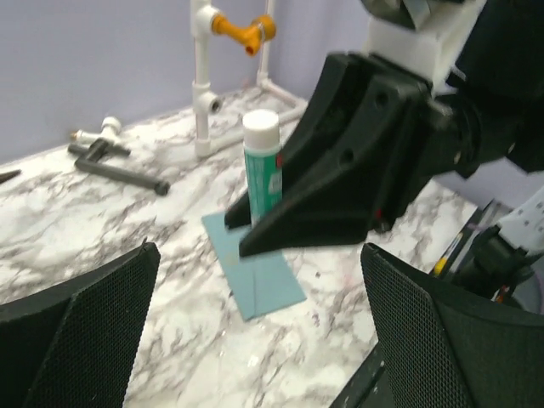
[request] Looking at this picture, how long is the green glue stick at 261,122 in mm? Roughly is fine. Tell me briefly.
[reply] About 56 millimetres.
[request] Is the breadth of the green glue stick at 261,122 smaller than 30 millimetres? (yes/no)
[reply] yes
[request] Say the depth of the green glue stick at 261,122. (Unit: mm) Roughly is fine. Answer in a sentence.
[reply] The depth is 158 millimetres.
